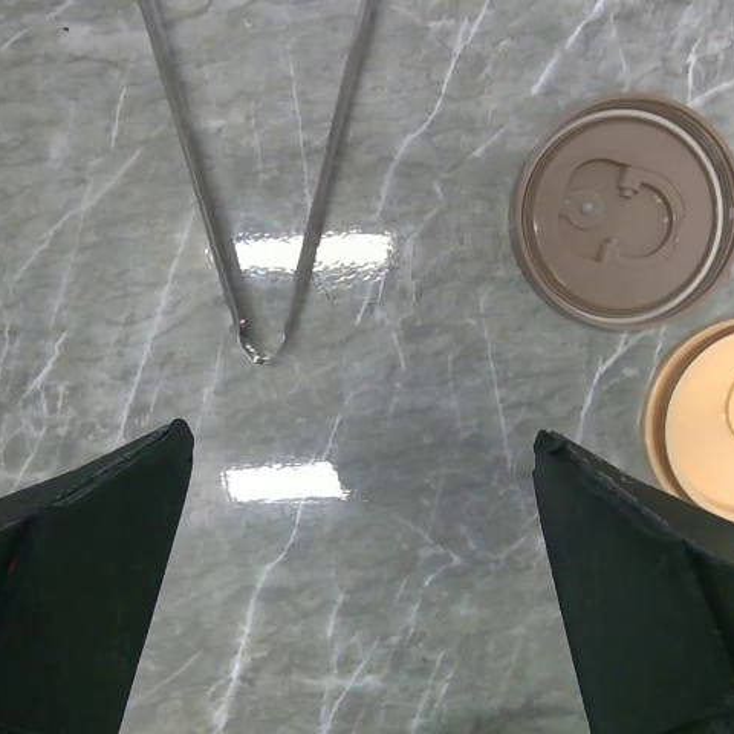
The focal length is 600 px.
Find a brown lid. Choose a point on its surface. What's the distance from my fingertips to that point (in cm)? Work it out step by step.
Where the fingertips would meet: pixel (360, 442), depth ≈ 14.9 cm
Brown lid: pixel (629, 198), depth ≈ 31.1 cm
Ahead = object depth - fingertip depth = 31.1 - 14.9 = 16.2 cm
Right of the fingertips ≈ 13.4 cm
Down from the fingertips ≈ -10.8 cm
Distance = sqrt(ahead^2 + right^2 + down^2) = sqrt(16.2^2 + 13.4^2 + (-10.8)^2) = 23.6 cm
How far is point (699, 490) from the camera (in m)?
0.322
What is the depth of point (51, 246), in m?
0.307
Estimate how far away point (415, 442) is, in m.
0.322
